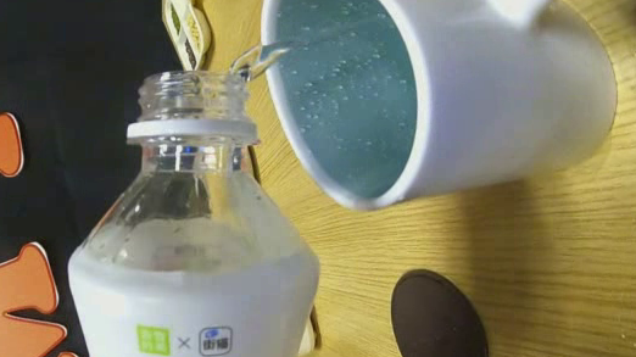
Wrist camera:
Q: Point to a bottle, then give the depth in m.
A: (193, 355), 0.067 m
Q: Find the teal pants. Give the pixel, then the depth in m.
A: not in view
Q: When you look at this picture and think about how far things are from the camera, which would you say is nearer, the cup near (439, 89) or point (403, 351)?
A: the cup near (439, 89)
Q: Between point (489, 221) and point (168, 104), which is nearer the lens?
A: point (168, 104)
